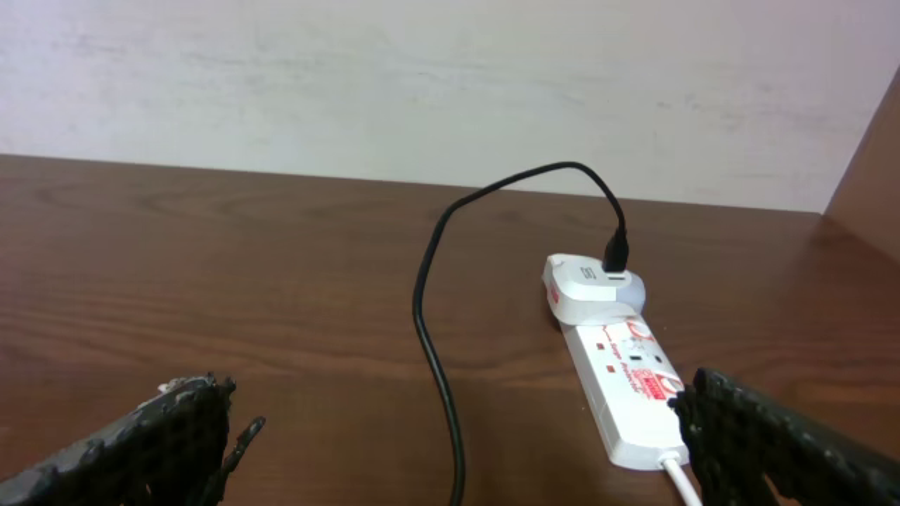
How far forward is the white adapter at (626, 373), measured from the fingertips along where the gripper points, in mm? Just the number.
176
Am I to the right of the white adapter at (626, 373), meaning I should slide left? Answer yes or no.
No
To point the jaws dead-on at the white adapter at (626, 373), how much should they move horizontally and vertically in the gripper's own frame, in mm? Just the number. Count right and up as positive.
(121, -133)
